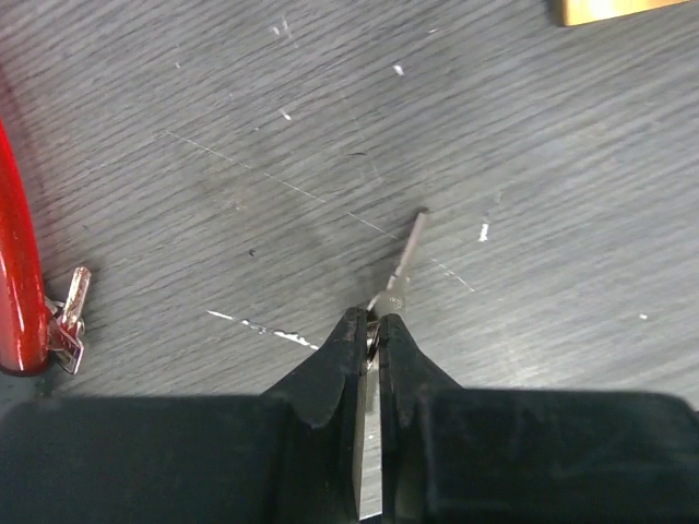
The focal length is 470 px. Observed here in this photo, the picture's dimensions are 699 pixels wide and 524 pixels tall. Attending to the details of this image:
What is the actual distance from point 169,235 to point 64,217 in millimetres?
32

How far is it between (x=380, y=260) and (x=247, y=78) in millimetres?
68

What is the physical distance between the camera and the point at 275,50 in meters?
0.130

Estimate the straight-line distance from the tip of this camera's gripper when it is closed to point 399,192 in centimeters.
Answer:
4.1

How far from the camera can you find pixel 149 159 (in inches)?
5.67

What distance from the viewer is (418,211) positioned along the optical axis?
15.0 centimetres

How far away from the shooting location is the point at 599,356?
174 millimetres

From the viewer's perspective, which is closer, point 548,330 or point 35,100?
point 35,100

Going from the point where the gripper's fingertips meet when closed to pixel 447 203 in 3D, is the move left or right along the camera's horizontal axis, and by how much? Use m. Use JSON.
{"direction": "right", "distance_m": 0.025}

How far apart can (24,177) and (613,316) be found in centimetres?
20.0

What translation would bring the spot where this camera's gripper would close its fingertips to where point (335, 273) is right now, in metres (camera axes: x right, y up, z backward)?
(-0.011, 0.015, -0.011)

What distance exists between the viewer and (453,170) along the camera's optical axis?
14.4 centimetres

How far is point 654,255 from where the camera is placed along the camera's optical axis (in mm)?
155

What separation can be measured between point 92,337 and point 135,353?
0.016 m

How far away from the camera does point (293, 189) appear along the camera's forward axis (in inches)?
5.80

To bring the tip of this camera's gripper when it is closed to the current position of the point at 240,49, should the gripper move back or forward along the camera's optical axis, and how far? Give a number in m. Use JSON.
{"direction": "back", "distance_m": 0.019}

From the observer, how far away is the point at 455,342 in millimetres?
172

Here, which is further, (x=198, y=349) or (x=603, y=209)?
(x=198, y=349)

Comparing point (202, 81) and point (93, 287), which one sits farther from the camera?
point (93, 287)

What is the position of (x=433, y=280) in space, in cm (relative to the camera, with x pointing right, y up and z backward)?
(2.9, -0.6, -16.0)

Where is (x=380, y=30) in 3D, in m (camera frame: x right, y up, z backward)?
(0.009, 0.063, -0.127)

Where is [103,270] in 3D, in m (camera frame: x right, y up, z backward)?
(-0.082, -0.003, -0.161)

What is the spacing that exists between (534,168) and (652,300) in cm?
7.0

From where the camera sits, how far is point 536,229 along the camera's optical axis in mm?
152

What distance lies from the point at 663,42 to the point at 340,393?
13.0cm
